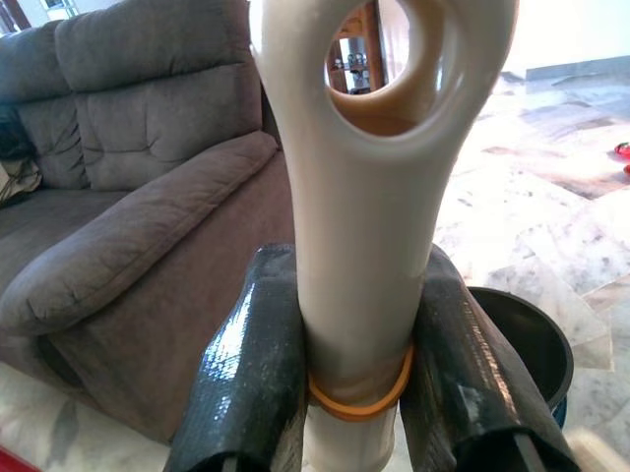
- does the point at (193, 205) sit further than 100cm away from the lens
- No.
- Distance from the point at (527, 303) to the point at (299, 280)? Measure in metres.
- Approximately 0.786m.
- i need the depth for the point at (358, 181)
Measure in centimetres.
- Approximately 6.6cm.
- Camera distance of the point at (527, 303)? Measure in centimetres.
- Approximately 73.7cm.
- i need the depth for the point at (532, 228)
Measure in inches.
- Approximately 53.3in.
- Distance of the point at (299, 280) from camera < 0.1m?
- Yes.
